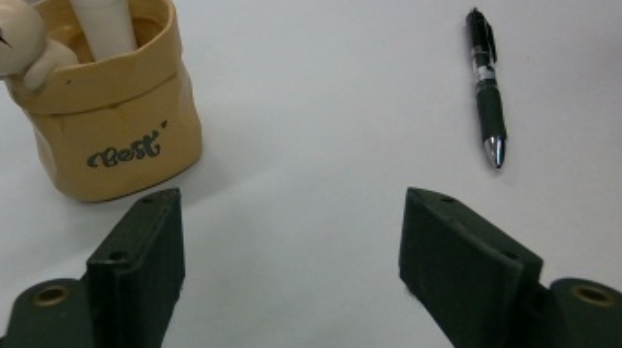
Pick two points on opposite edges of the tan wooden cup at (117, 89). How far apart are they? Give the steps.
Real size ≈ 6.8 cm
Edge pixels: (23, 110), (187, 75)
Apparent size = sqrt((187 - 23)^2 + (110 - 75)^2) = 168 px
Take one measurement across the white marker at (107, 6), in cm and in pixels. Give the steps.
Real size ≈ 2.2 cm
Edge pixels: (77, 16), (126, 1)
Apparent size = sqrt((126 - 77)^2 + (16 - 1)^2) = 51 px
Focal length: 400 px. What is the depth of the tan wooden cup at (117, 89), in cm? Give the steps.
Depth = focal length * real size / apparent size = 400 * 6.8 / 168 = 16.2 cm
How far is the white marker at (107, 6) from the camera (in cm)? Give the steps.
Depth = focal length * real size / apparent size = 400 * 2.2 / 51 = 17.3 cm
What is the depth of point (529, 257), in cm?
6.9
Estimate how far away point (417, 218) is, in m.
0.093
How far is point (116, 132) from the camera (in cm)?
17.0
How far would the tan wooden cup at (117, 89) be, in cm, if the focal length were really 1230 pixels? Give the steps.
Depth = focal length * real size / apparent size = 1230 * 6.8 / 168 = 49.8 cm
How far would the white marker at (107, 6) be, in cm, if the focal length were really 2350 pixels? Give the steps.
Depth = focal length * real size / apparent size = 2350 * 2.2 / 51 = 101.4 cm
